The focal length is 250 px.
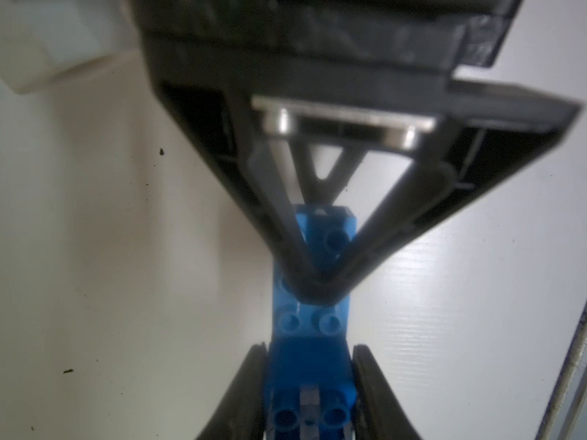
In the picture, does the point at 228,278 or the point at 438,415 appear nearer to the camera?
the point at 228,278

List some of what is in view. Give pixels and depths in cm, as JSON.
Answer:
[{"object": "darker blue brick", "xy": [310, 366], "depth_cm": 7.9}]

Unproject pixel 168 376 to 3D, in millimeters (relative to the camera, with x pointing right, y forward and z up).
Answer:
(-98, 203, -116)

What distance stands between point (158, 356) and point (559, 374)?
0.323 m

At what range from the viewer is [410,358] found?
189 millimetres

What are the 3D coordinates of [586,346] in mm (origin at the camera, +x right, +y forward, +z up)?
(231, 178, -93)

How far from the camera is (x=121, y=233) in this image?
17.5 centimetres

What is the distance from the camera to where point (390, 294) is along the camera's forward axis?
17.6 centimetres

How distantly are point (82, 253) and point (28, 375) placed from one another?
11.6 cm

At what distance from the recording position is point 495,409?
7.81 inches

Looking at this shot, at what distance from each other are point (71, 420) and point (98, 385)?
0.145 feet

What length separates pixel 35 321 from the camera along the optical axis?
196mm

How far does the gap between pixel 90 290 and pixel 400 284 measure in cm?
22.3

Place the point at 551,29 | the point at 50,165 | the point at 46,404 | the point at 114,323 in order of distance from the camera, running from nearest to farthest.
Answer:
the point at 551,29 < the point at 50,165 < the point at 114,323 < the point at 46,404

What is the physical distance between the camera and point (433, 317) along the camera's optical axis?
179mm

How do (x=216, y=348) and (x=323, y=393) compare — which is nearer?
(x=323, y=393)

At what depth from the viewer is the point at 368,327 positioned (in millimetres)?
184

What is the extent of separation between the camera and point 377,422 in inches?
2.37
